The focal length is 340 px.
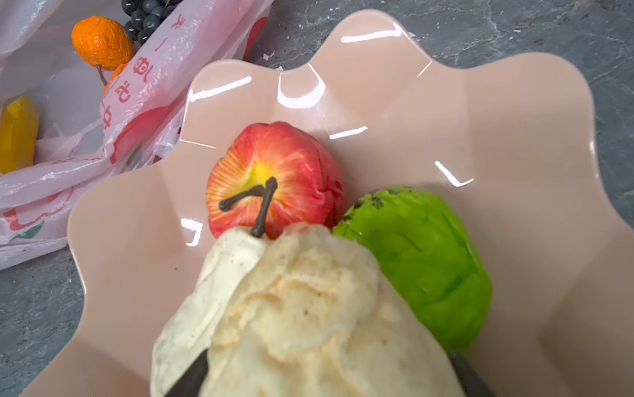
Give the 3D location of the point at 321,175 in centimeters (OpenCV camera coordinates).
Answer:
(0.2, -0.9, 14.0)

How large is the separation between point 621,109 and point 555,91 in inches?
3.58

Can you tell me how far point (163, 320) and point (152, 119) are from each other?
12.0 centimetres

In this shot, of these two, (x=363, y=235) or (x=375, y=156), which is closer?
(x=363, y=235)

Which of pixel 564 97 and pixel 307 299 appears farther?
pixel 564 97

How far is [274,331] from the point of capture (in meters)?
0.072

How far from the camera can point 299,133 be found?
14.9 centimetres

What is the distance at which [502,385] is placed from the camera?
12.8 cm

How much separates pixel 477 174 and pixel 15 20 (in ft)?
1.301

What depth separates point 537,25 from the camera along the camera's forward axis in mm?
218

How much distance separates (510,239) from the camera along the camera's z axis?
0.474ft

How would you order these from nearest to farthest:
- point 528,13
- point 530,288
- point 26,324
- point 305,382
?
1. point 305,382
2. point 530,288
3. point 528,13
4. point 26,324

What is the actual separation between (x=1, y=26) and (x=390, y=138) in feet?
1.161

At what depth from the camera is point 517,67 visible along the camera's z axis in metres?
0.138

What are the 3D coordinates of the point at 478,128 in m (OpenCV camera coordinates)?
(0.079, -0.032, 0.158)

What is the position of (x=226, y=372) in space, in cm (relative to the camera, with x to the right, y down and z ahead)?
(-1.8, 3.2, 7.1)

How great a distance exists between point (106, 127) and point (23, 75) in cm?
21.5

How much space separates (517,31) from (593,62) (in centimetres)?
5.1

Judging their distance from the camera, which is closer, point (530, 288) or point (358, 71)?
point (530, 288)

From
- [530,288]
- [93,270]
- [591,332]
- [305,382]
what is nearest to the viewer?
[305,382]

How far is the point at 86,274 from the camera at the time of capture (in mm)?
175

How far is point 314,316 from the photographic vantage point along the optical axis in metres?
0.072

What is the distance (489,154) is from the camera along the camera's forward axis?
15.5 centimetres
